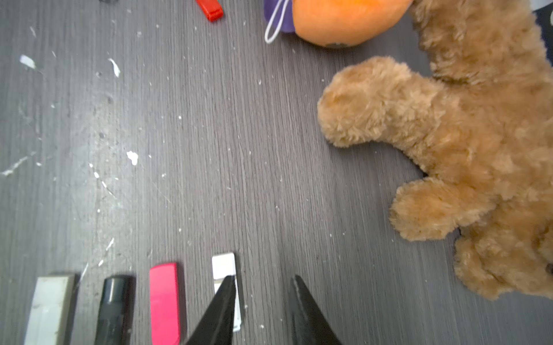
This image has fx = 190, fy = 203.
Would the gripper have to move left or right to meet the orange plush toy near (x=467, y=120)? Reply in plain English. Relative to the gripper, the orange plush toy near (x=467, y=120) is on the right.
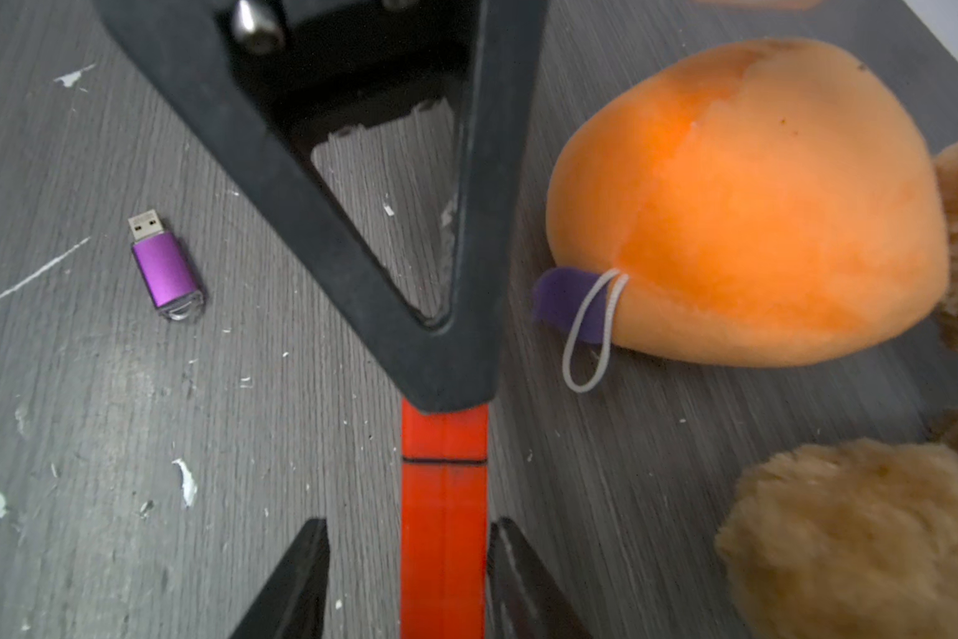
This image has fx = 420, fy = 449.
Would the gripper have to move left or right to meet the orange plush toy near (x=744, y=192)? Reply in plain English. Relative to the gripper, the orange plush toy near (x=744, y=192) is on the right.
